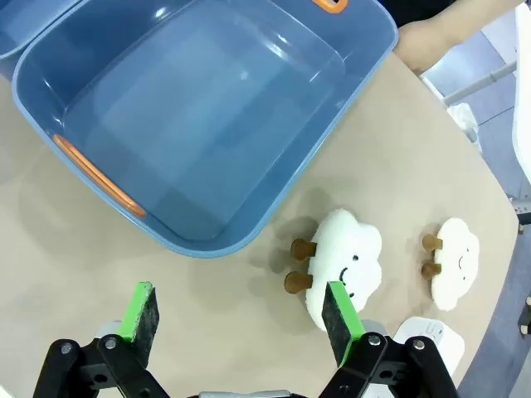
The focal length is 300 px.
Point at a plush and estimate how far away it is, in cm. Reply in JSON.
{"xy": [343, 249], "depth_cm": 23.4}
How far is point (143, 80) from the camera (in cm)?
24.4
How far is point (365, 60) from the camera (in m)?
0.258
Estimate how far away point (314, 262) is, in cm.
24.1
